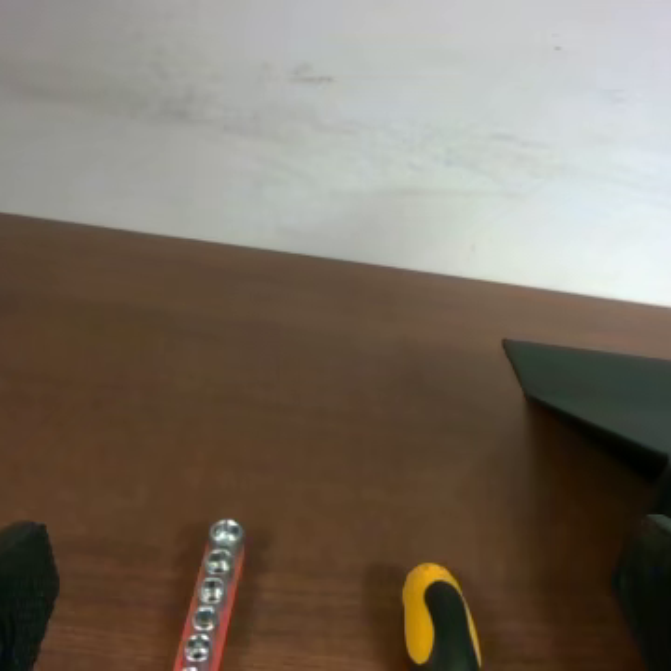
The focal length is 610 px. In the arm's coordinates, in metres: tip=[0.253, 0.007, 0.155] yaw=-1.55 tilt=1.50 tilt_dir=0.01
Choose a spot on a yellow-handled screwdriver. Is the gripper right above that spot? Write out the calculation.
Yellow-handled screwdriver: at (440, 625)
Spot straight below the gripper: below the image
Gap right in the image ≈ 0.060 m
Gap up in the image ≈ 0.088 m
Image right, in the arm's axes = (cos(yaw), sin(yaw)) = (cos(-1.55), sin(-1.55)) = (0.021, -1.000)
Image up, in the arm's axes = (-sin(yaw), cos(yaw)) = (1.000, 0.021)
Move = gap right × image right + gap up × image up = 0.060 × (0.021, -1.000) + 0.088 × (1.000, 0.021) = (0.089, -0.058) m
Target = tip + move = (0.253, 0.007) + (0.089, -0.058) = (0.342, -0.051) m
Distance to move = √(0.089² + (-0.058)²) = 0.106 m
Lined up (within 0.02 m)? 0.106 ≥ 0.02, so no
